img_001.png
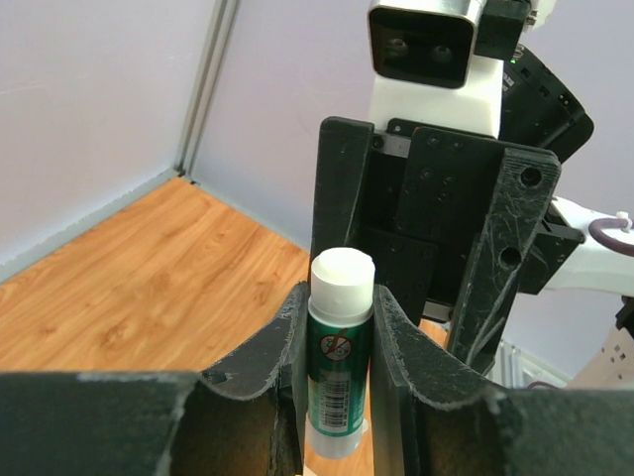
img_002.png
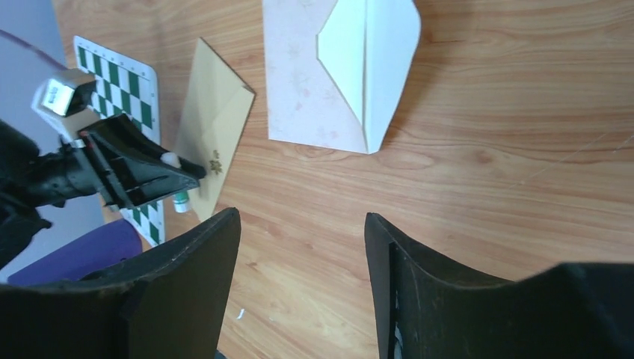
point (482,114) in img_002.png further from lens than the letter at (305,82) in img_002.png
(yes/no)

no

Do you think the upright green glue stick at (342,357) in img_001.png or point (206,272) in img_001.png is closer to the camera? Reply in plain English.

Going with the upright green glue stick at (342,357) in img_001.png.

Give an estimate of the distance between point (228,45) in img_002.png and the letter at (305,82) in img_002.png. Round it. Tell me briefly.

About 11 cm apart.

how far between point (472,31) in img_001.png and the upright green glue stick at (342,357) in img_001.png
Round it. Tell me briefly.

About 12 cm.

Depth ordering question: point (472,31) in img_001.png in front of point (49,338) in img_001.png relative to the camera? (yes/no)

yes

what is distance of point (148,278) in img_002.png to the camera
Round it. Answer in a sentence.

It's 7 cm away.

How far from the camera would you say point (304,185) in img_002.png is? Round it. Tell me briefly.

Roughly 30 cm.

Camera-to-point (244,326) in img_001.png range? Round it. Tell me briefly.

Maybe 66 cm.

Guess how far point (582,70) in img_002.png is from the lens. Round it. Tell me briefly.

16 cm from the camera.

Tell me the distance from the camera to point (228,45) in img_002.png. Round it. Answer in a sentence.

Point (228,45) in img_002.png sits about 33 cm away.

